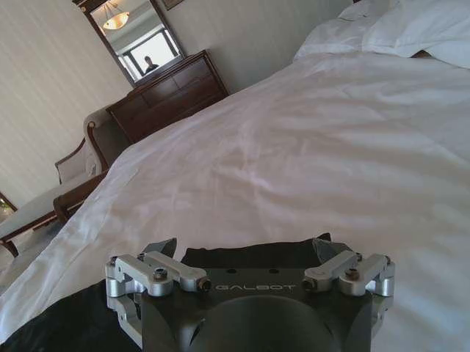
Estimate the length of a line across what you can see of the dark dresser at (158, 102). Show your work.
Actual size ≈ 112.6 cm
Edge pixels: (118, 123), (216, 72)
Apparent size = √((216 − 118)² + (123 − 72)²) = 110 px
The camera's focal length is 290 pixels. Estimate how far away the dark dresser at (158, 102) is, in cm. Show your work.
Depth = focal length × actual size / apparent size = 290 × 112.6 / 110 = 296.9 cm
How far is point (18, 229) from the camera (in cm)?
318.5
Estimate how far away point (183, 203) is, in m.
0.574
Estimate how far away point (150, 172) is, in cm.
87.0
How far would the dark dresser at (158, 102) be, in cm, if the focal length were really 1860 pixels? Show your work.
Depth = focal length × actual size / apparent size = 1860 × 112.6 / 110 = 1904.0 cm
